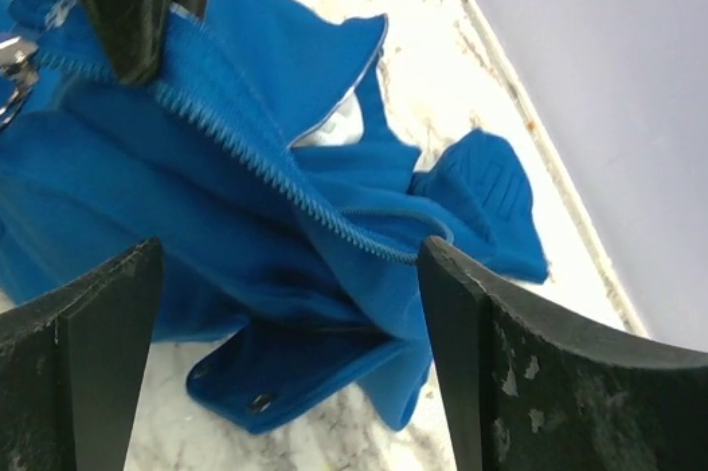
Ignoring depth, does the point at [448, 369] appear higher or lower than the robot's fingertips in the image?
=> lower
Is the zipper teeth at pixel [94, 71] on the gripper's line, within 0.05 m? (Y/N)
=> N
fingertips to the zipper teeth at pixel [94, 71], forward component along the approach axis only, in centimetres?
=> 1.8
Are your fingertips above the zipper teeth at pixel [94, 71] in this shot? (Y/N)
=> N
